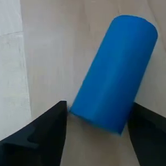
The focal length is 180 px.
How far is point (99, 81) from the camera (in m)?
0.089
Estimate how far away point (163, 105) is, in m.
0.106
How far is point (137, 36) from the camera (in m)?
0.089
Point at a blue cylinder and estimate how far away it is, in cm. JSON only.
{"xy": [114, 72], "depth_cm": 8.7}
